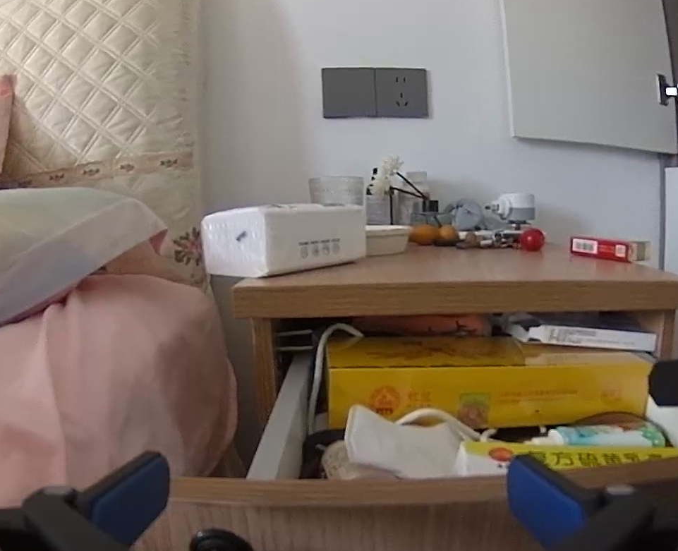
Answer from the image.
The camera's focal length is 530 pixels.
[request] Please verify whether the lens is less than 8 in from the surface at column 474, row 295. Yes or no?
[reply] no
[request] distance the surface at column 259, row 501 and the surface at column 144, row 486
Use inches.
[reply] ~2.3 in
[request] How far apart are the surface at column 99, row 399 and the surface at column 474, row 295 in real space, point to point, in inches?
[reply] ~11.1 in
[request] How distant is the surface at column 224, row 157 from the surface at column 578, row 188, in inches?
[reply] ~24.4 in
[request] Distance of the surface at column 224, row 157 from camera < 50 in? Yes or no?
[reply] yes
